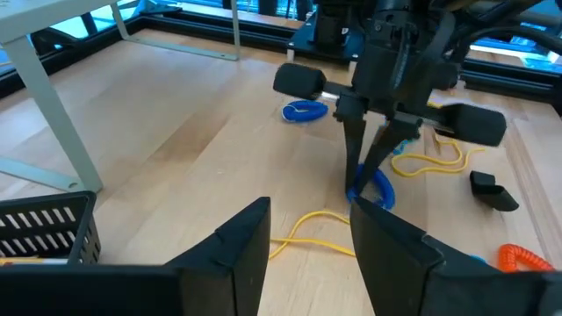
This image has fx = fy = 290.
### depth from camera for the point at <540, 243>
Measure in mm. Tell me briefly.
It's roughly 244 mm from the lens.

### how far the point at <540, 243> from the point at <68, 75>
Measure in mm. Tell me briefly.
~603 mm

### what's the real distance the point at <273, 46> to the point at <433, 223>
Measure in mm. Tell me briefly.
I'd say 388 mm.

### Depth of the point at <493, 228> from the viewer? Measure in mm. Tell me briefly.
The camera is 254 mm from the point at <493, 228>.

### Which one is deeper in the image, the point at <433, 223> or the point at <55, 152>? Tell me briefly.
The point at <55, 152> is farther.

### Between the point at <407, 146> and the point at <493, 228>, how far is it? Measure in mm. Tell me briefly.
Roughly 119 mm.

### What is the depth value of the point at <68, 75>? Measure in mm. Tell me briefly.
418 mm, roughly.

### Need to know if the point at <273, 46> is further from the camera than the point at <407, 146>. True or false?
True.

